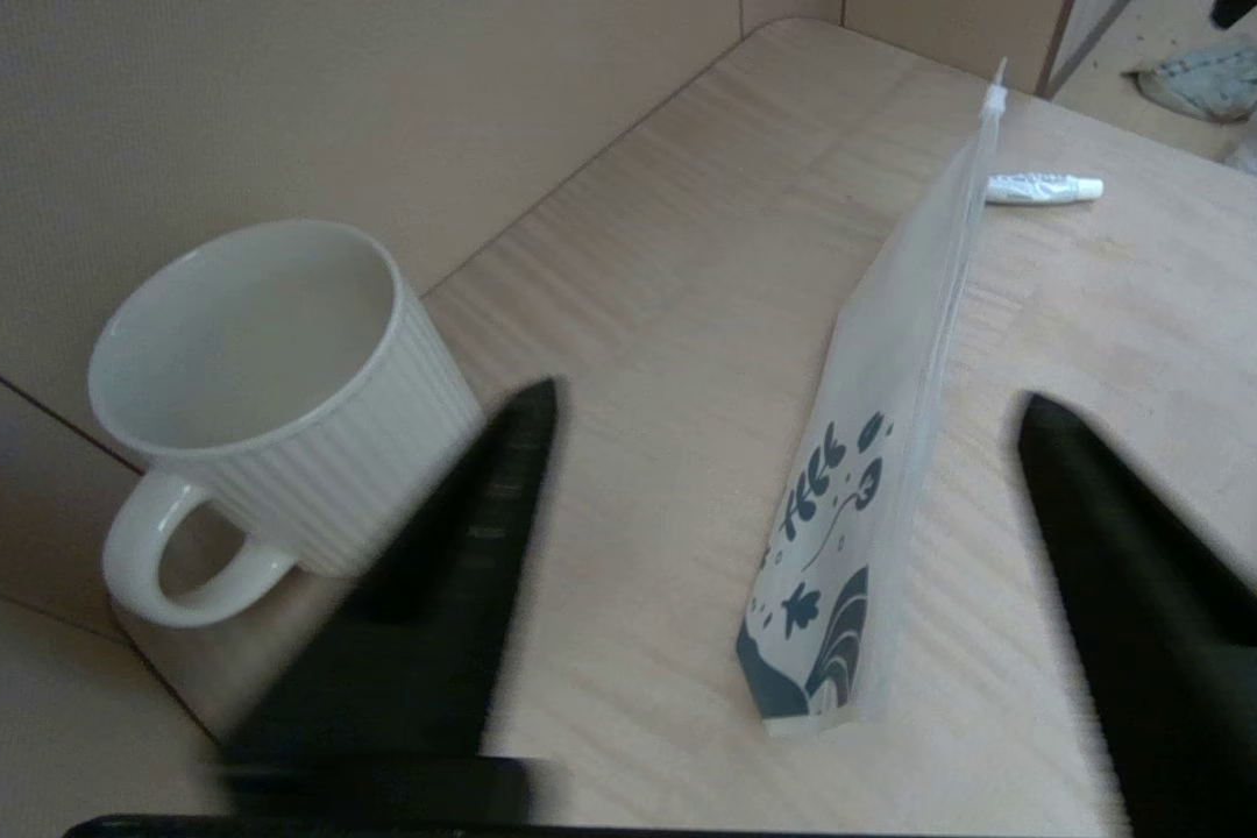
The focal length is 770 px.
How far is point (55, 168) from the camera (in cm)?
23.8
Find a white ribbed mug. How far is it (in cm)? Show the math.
Location: (278, 385)
Edges: (208, 243), (318, 573)
Apparent span = √((318 - 208)² + (573 - 243)²) = 348 px
True span ≈ 11.3 cm
Depth = focal length × true span / apparent span = 770 × 11.3 / 348 = 25.0 cm
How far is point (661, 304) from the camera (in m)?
0.35
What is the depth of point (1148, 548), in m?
0.09
